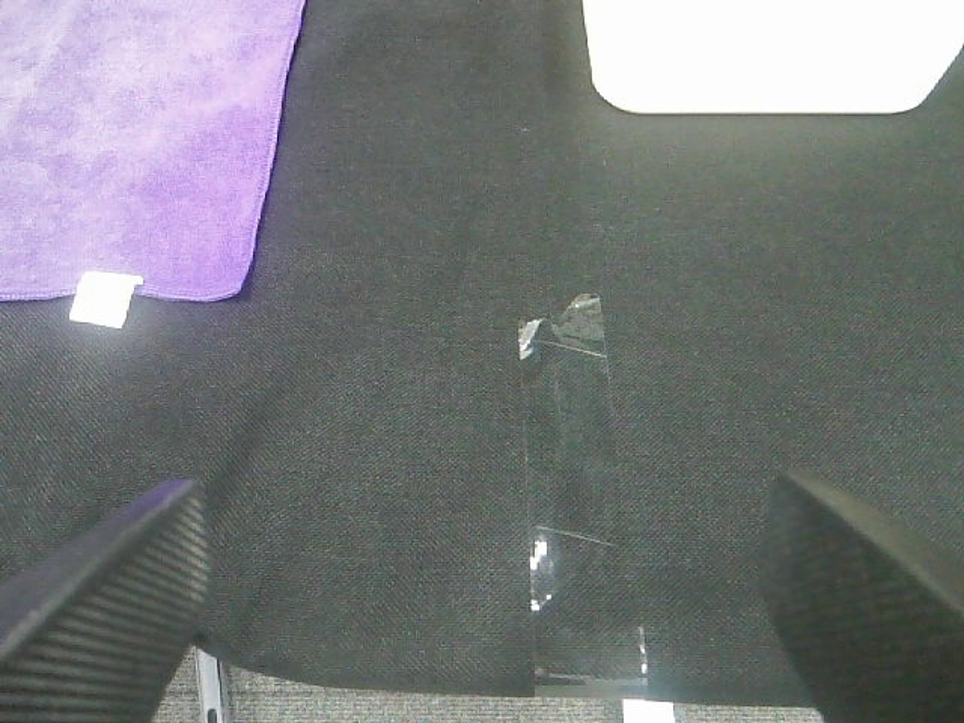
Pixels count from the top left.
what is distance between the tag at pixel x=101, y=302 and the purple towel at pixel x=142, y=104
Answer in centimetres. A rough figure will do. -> They're about 15 cm apart.
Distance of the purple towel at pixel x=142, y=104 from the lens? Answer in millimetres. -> Looks like 461 mm.
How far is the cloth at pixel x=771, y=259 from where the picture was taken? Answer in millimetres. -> Around 398 mm.
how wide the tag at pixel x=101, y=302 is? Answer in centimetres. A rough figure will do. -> Around 3 cm across.
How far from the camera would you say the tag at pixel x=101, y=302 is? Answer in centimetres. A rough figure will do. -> Around 38 cm.
